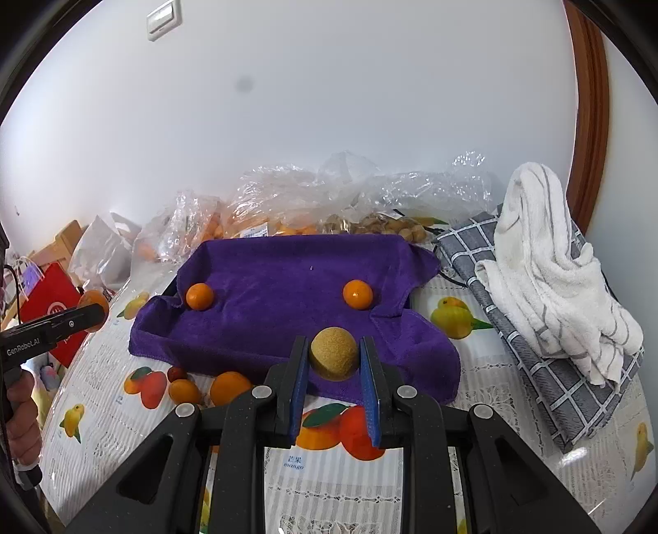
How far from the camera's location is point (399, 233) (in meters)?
0.376

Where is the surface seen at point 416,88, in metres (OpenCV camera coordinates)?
(0.131, -0.303, 0.303)

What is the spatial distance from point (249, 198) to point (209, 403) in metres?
0.319

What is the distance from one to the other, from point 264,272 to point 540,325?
357mm

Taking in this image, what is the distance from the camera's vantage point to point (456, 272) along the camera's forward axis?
0.321m

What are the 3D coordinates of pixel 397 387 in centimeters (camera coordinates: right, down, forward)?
(2.2, 3.7, 7.9)

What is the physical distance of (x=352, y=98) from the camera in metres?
0.331

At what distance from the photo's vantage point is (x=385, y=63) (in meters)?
0.282

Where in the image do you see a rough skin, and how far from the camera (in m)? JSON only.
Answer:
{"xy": [333, 353], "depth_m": 0.106}

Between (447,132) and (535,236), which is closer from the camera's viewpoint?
(535,236)

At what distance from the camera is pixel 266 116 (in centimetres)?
36.4

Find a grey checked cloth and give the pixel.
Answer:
[547, 369]

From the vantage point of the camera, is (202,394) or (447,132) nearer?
(202,394)

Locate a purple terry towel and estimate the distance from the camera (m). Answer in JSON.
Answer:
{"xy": [288, 271], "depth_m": 0.358}

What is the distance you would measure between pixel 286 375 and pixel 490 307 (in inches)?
9.37

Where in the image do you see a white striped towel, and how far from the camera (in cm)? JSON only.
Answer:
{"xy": [547, 263], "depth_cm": 18.6}

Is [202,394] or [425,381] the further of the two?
[202,394]

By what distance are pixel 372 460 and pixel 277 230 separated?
1.143 ft

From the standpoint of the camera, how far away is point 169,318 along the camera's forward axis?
299mm

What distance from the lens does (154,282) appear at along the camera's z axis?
1.277 feet

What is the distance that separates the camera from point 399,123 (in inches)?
13.73
